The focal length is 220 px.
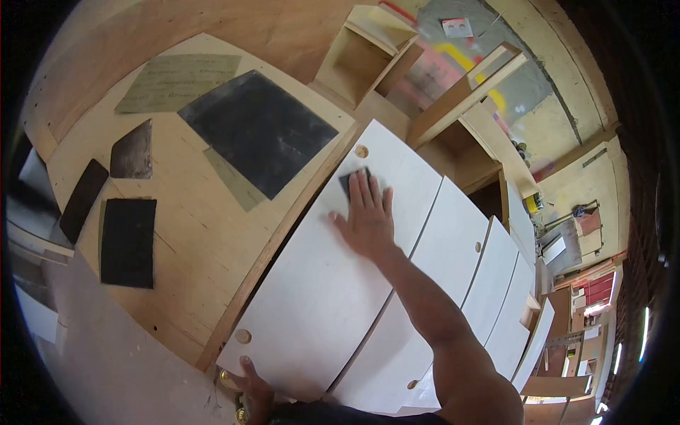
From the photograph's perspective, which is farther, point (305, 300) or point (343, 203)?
point (343, 203)

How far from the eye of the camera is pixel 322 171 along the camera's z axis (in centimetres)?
40.9

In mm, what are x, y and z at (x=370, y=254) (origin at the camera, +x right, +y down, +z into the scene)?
(53, 82, 394)

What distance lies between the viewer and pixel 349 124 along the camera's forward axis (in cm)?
48.3

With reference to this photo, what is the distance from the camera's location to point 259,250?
305 millimetres

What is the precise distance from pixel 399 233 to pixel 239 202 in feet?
1.098

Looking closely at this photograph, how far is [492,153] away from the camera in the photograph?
59.94 inches

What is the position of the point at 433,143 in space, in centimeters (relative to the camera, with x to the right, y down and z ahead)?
(109.7, -78.5, 235.1)

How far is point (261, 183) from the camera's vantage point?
0.344 m

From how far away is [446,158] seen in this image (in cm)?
221.6

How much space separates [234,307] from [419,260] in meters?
0.403

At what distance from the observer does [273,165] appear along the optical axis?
0.362m

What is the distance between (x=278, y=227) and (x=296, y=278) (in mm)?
105

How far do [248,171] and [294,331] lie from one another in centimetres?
30.1

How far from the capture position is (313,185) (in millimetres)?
389

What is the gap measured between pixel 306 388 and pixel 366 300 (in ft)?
0.796

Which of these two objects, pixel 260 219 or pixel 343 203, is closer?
pixel 260 219

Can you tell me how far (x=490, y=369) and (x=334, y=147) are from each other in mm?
496

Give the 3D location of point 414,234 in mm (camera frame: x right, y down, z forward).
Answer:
(170, 59, 487)

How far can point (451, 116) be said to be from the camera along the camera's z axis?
1.535 meters

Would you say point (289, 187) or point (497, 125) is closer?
point (289, 187)
